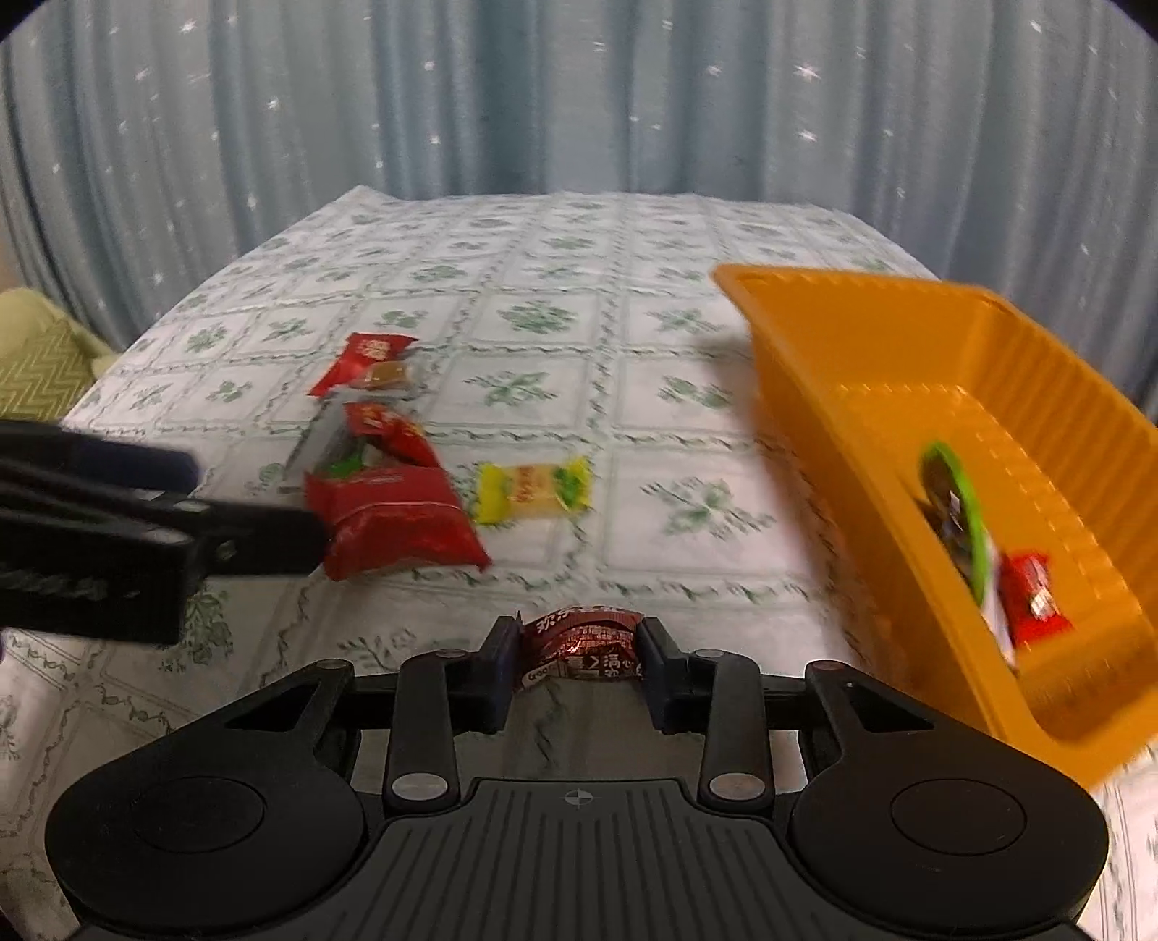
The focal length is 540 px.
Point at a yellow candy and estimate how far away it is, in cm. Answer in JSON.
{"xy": [533, 489], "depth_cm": 22.0}
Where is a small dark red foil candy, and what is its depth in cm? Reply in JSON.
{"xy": [580, 641], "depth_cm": 13.2}
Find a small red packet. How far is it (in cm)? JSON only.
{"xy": [1032, 598], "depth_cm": 15.2}
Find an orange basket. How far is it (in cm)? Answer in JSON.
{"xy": [833, 279], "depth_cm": 25.7}
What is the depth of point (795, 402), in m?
0.206
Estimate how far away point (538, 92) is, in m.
0.621
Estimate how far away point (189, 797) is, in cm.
4.5
